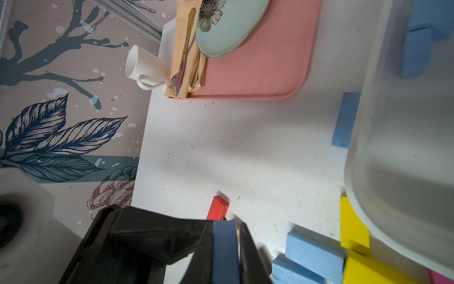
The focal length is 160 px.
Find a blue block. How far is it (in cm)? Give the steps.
Location: (224, 255)
Opposite edges: (212, 252), (238, 252)
Apparent size = 238 - 212 = 26 px
Actual size ~ 1.2 cm
Distance from the camera = focal length * actual size / apparent size = 160 * 1.2 / 26 = 7.4 cm
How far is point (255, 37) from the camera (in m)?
0.292
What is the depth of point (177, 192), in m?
0.396
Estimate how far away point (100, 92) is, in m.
0.523
